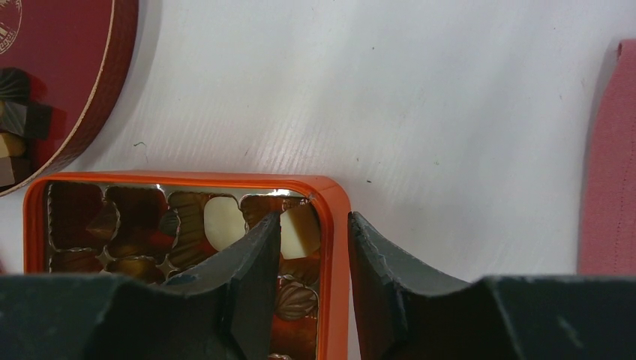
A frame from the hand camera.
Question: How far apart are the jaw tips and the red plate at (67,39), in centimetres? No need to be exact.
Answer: 24 cm

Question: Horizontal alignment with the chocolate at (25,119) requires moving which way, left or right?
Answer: Left

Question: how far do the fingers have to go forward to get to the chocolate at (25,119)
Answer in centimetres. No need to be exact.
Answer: 10 cm

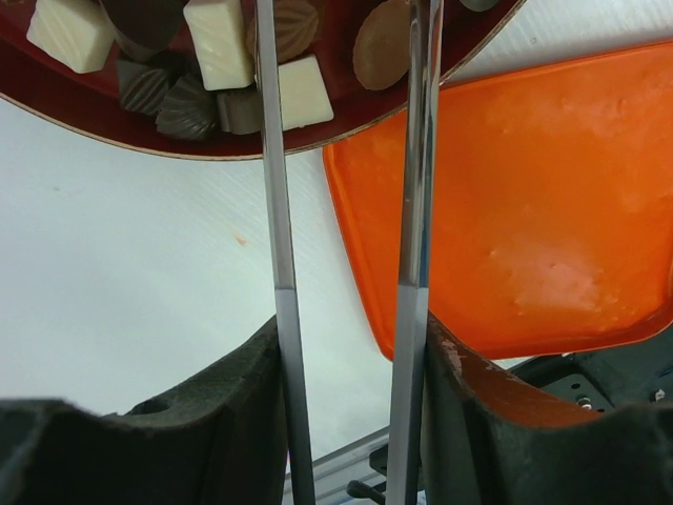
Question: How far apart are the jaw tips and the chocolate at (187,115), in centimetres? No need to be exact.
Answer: 11 cm

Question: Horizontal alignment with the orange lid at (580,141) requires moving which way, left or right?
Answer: Right

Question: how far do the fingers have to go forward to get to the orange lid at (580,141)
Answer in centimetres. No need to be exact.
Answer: 10 cm

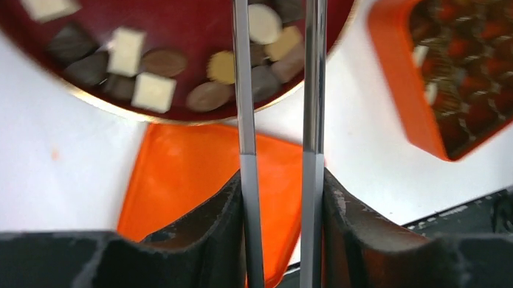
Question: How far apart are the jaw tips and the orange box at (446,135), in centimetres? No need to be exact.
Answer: 27 cm

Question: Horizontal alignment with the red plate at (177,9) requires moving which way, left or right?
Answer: Left

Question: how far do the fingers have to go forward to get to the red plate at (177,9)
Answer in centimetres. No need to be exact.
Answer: 17 cm

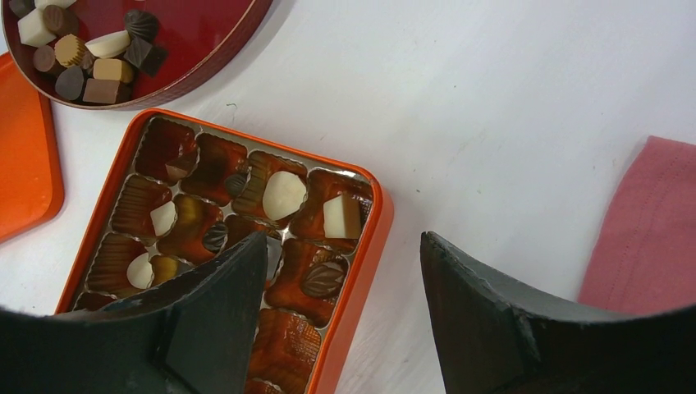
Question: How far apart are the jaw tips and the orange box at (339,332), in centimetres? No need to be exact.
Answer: 7 cm

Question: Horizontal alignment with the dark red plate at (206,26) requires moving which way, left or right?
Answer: Left

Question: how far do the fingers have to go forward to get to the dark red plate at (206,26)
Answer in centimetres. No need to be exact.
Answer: 23 cm

